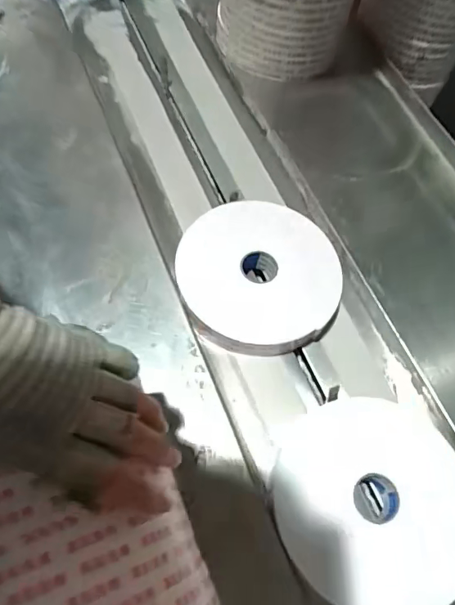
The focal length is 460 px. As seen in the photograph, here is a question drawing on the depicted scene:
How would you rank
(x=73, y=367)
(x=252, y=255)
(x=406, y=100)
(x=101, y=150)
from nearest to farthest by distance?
1. (x=73, y=367)
2. (x=252, y=255)
3. (x=101, y=150)
4. (x=406, y=100)

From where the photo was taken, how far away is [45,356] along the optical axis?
0.806 feet

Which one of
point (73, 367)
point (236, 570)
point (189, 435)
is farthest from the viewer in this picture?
point (189, 435)

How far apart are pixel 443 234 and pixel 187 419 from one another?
0.378 meters

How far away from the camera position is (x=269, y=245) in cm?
51.0

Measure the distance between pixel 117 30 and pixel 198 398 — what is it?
557 mm

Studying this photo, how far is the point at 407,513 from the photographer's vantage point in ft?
1.328

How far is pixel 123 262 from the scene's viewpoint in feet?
1.626

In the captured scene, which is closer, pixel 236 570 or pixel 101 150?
pixel 236 570

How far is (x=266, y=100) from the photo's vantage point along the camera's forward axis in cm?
69.6

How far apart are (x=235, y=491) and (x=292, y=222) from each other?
0.939 feet

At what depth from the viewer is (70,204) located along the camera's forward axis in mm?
519

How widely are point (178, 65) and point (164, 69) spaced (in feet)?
0.074

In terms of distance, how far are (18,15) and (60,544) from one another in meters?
0.679

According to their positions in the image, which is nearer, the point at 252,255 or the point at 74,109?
the point at 252,255

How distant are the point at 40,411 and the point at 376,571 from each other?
317mm

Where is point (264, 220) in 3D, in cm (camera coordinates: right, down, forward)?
(4.2, -9.3, 52.3)

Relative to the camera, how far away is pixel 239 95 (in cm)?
63.5

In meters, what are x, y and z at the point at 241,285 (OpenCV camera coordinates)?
(0.016, -0.018, 0.506)

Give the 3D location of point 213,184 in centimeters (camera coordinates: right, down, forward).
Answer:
(-1.9, -15.9, 62.8)

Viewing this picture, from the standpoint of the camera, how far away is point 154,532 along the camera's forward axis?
26.4 cm

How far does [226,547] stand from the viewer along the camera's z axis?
38.3 centimetres

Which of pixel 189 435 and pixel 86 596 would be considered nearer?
pixel 86 596
